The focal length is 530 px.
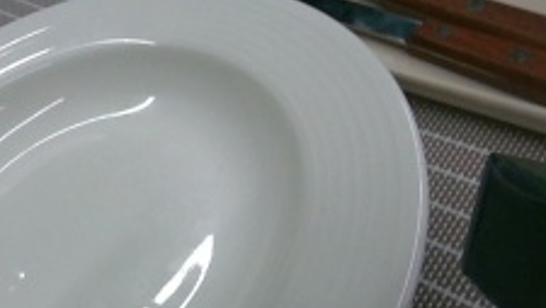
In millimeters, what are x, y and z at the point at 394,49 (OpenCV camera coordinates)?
(45, -39, 215)

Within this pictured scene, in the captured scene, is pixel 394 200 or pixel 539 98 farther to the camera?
pixel 539 98

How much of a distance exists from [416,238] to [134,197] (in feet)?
0.324

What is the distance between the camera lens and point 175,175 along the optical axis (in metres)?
0.183

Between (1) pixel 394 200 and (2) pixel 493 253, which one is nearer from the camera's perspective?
(2) pixel 493 253

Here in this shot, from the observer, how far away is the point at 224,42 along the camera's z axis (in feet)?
0.633

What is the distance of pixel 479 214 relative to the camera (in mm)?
94

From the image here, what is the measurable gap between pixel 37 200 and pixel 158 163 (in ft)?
0.160

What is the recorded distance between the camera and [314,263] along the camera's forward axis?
131mm

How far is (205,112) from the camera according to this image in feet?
0.632

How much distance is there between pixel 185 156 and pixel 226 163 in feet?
0.057

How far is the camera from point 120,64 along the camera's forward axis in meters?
0.208

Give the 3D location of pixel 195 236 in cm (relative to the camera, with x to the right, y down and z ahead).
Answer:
(-2.5, 2.6, 16.6)

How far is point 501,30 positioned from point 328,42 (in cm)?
6.6

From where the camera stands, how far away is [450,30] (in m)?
0.204

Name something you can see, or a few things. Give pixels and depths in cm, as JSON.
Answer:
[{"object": "plate", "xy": [156, 204], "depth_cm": 17.7}]

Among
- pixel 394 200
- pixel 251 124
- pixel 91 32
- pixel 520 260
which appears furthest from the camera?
pixel 91 32

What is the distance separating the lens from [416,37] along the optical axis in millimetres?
205
